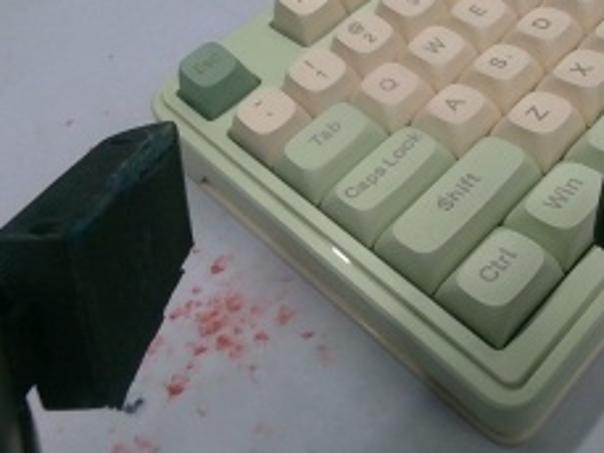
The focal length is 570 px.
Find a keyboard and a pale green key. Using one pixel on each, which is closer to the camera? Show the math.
Keyboard: pixel (539, 9), depth ≈ 16.3 cm
Pale green key: pixel (452, 217), depth ≈ 12.8 cm
Depths: 12.8 < 16.3
Closer to the camera: pale green key
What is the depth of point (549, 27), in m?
0.16
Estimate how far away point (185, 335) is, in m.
0.16
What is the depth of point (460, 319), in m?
0.12
